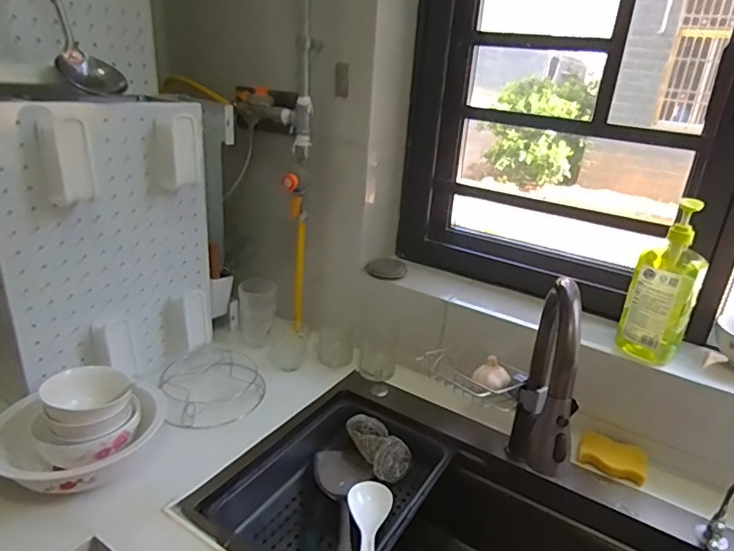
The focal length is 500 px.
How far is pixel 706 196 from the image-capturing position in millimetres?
806

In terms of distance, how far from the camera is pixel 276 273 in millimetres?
1120

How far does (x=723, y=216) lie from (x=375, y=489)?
74.9 cm

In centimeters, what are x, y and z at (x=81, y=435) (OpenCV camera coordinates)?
(-39.9, 22.4, 72.3)

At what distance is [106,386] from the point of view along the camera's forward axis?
792mm

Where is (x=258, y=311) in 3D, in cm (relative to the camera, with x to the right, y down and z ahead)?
(-23.2, 7.8, 108.8)

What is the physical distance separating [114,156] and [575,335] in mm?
747

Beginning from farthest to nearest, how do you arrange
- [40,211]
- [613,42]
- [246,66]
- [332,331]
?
[246,66], [332,331], [613,42], [40,211]

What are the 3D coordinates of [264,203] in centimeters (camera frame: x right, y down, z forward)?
(-21.7, -15.3, 107.8)

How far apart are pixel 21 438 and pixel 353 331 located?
0.581 meters

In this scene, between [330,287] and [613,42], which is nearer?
[613,42]

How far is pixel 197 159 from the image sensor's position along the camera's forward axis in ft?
2.986

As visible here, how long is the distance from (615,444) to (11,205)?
1.020m

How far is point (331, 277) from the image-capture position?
1.106 m

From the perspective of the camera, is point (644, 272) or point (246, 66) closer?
point (644, 272)

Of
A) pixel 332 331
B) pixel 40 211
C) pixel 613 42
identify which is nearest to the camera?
pixel 40 211

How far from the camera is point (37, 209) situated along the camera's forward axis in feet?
2.463

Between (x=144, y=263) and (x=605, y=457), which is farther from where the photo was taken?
(x=144, y=263)

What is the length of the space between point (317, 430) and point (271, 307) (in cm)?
30.4

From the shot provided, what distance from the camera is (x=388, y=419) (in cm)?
95.5

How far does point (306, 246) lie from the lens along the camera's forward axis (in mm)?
1111

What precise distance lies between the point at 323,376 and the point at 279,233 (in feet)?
1.058

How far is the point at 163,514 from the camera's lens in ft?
2.298
